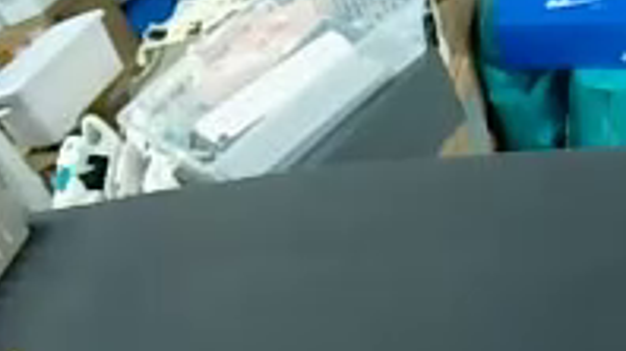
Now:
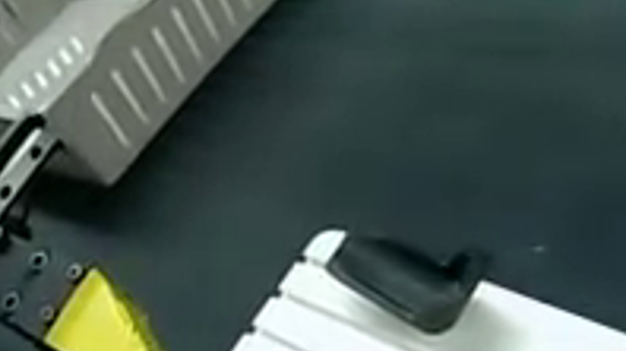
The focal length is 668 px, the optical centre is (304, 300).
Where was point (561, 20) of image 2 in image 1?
[201, 224]
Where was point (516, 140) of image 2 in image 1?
[154, 333]
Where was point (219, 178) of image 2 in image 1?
out of view
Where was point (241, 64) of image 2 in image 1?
out of view
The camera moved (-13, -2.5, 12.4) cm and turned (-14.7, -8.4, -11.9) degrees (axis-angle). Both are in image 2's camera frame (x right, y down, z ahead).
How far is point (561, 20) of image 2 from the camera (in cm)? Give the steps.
Match in image 1: (201, 224)
Lens distortion: too large to triangulate
Estimated depth ≈ 34.5 cm
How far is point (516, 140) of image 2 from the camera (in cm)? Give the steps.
Match in image 1: (154, 333)
Lens distortion: too large to triangulate
Estimated depth ≈ 30.7 cm
